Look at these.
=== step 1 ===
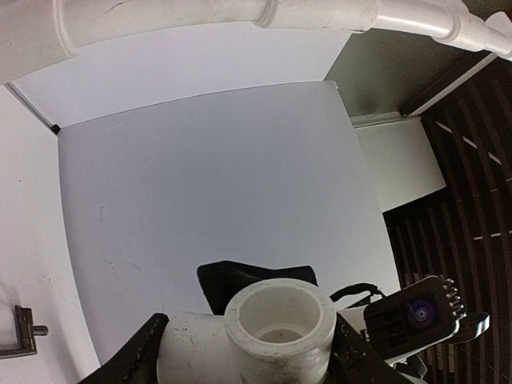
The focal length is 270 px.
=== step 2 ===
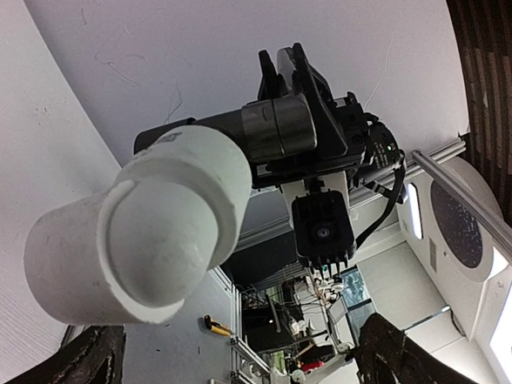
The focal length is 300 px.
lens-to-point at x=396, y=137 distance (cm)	74
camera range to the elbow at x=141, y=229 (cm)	5
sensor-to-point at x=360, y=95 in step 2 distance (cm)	68
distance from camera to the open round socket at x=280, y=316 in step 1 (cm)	8
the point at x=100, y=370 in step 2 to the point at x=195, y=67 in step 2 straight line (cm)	65
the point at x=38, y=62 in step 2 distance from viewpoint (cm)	48
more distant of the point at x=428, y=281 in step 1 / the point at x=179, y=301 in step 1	point at x=179, y=301 in step 1
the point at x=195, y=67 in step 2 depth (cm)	62
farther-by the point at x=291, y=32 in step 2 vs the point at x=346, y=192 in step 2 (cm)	38
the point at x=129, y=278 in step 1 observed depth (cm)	66
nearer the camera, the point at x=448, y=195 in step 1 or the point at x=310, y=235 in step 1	point at x=310, y=235 in step 1
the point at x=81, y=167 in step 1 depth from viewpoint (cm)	70
